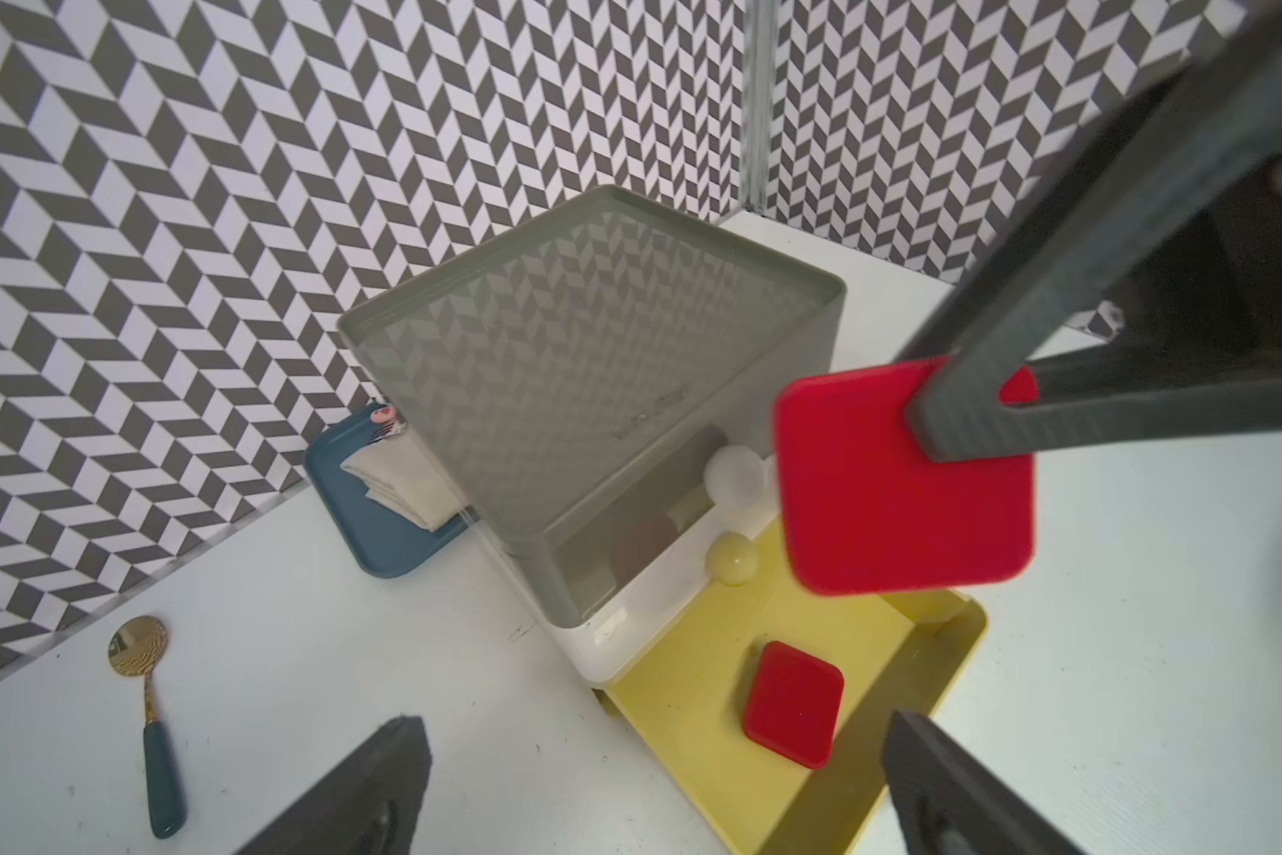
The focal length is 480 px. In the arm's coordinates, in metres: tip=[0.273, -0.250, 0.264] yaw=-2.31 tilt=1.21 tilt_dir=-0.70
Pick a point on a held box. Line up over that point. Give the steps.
Held box: pixel (901, 507)
Spot straight below the gripper: (679, 853)
Error right in the picture ≈ 0.065 m
Error up in the picture ≈ 0.040 m
Picture right, in the arm's axes = (cos(yaw), sin(yaw)) = (cos(-2.31), sin(-2.31)) = (-0.674, -0.739)
Picture up, in the arm's axes = (-sin(yaw), cos(yaw)) = (0.739, -0.674)
Move = error right × picture right + error up × picture up = 0.065 × (-0.674, -0.739) + 0.040 × (0.739, -0.674) = (-0.014, -0.075) m
Target = tip + move = (0.273, -0.250) + (-0.014, -0.075) = (0.259, -0.325) m
Distance to move = √((-0.014)² + (-0.075)²) = 0.076 m
Lined up already (within 0.02 m)? 0.076 ≥ 0.02, so no
